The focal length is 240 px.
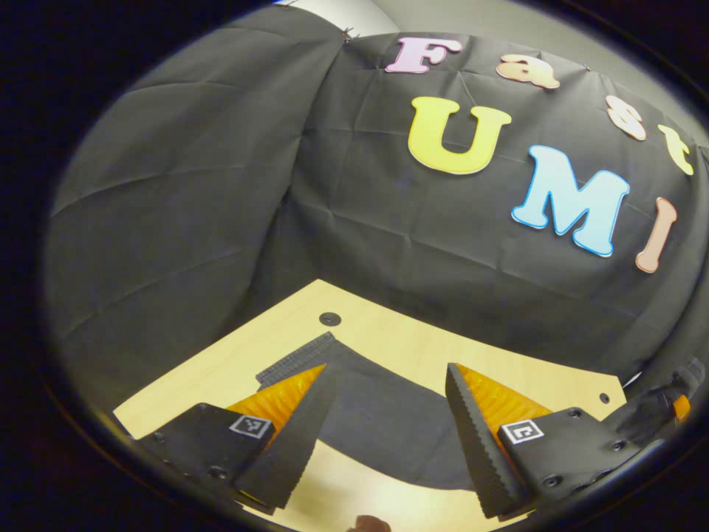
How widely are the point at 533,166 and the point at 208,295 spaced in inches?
56.72

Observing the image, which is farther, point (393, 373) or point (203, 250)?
point (203, 250)

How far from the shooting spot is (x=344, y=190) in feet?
3.08

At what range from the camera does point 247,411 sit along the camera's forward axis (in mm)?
78

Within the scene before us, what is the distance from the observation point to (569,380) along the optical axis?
420mm

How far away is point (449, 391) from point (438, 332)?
1.929ft

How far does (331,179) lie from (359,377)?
86.9cm

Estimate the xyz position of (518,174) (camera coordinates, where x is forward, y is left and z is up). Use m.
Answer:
(0.548, -0.499, 0.333)

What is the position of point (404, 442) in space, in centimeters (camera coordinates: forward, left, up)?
(31.4, -7.6, -37.5)

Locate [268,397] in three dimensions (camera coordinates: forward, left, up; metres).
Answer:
(0.092, 0.045, -0.072)

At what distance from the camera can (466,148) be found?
0.62 m

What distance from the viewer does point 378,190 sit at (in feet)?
2.79

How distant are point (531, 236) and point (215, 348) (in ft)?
3.13

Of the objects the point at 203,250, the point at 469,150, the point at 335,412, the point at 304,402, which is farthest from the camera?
the point at 203,250

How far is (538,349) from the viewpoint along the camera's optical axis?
2.113ft

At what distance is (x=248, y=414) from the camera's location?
0.07 metres

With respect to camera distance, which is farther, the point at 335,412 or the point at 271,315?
the point at 271,315

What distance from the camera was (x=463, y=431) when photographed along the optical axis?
0.07m

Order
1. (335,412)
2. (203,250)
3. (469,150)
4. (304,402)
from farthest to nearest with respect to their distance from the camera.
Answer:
(203,250)
(469,150)
(335,412)
(304,402)

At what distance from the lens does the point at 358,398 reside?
0.41m

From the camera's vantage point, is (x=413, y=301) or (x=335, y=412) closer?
(x=335, y=412)

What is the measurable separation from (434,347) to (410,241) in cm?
44.0

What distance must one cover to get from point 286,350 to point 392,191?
0.69 meters
